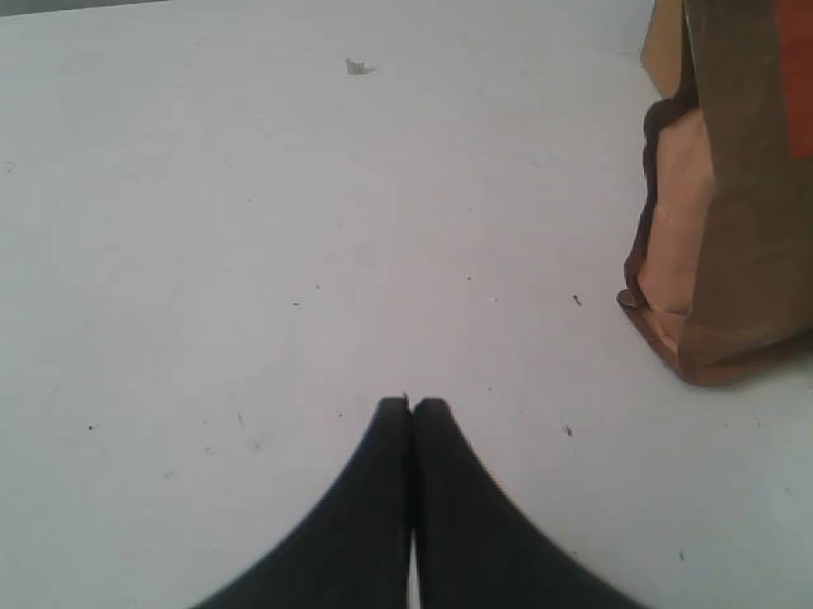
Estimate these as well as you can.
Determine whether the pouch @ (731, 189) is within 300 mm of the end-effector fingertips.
Yes
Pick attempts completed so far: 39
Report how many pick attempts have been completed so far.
39 pick attempts have been completed so far.
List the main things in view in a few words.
Pale speckled surface, brown bag-like item, dark gripper
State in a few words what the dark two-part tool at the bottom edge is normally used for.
Gripping and picking up objects
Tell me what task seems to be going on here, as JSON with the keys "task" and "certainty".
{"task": "possibly approaching or handling a bag-like item on a pale surface", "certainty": "low"}
